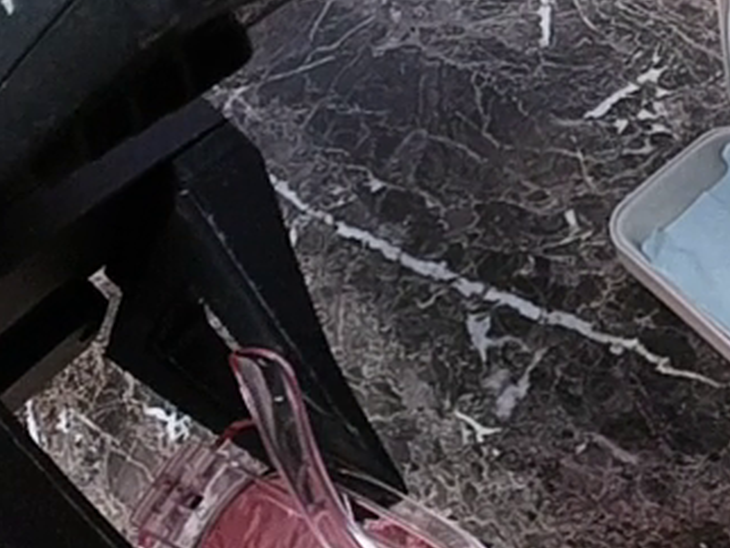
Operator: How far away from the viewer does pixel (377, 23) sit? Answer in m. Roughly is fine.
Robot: 0.41 metres from the camera.
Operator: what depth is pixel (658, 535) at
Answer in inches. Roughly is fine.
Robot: I'd say 8 inches.
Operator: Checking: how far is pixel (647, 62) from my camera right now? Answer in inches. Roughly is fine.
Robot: Somewhere near 12 inches.
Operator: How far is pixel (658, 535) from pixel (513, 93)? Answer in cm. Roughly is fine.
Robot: Just about 20 centimetres.
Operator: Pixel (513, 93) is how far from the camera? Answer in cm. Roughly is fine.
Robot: I'd estimate 33 centimetres.
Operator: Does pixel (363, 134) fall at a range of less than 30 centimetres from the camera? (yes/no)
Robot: No
